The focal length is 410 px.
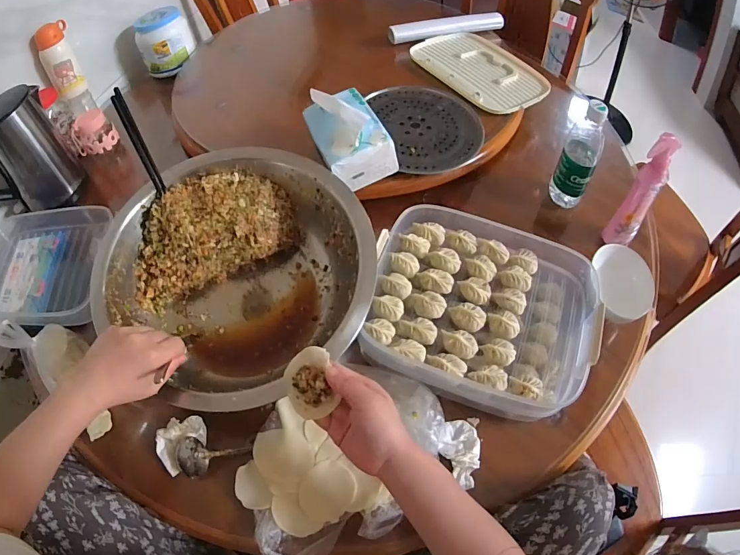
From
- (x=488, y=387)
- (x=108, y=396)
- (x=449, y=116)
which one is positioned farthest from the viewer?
(x=449, y=116)

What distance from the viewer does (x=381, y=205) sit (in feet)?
2.056

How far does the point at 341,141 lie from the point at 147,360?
0.356 metres

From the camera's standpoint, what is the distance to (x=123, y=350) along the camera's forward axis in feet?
1.015

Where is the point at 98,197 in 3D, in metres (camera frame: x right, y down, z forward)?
(-0.613, -0.173, 0.778)

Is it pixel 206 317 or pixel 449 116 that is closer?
pixel 206 317

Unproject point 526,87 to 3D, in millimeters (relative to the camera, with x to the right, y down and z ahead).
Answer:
(331, -353, 715)

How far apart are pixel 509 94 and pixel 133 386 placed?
757 millimetres

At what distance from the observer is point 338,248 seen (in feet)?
1.771

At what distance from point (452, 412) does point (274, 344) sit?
9.37 inches

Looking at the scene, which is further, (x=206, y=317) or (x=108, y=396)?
(x=206, y=317)

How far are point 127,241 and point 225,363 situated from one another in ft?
0.703

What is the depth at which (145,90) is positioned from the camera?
3.156ft

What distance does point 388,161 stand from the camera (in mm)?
550

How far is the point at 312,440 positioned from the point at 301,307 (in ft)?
0.586

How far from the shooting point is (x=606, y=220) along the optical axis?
663 mm

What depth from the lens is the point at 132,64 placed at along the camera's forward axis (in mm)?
874

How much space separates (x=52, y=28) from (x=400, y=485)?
3.296 ft

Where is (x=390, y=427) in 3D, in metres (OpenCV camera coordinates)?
(0.023, 0.128, 0.339)

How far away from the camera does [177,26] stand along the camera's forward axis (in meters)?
0.765

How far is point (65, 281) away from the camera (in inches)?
20.44

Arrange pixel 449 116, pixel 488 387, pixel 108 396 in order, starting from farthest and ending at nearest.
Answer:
pixel 449 116, pixel 488 387, pixel 108 396
